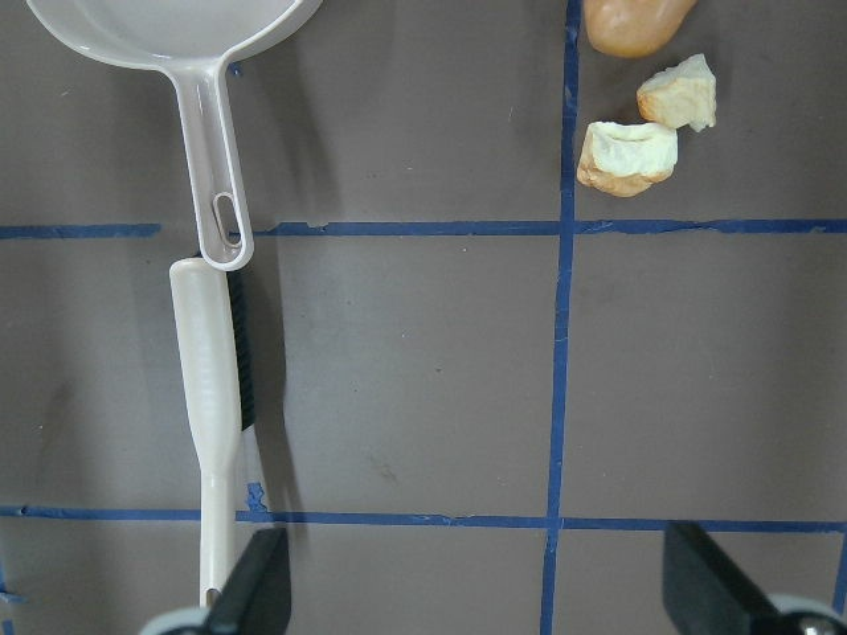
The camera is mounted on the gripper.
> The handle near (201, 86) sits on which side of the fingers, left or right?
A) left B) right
A)
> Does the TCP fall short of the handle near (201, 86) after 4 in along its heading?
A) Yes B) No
A)
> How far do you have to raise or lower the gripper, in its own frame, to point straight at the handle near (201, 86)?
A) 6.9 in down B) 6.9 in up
B)
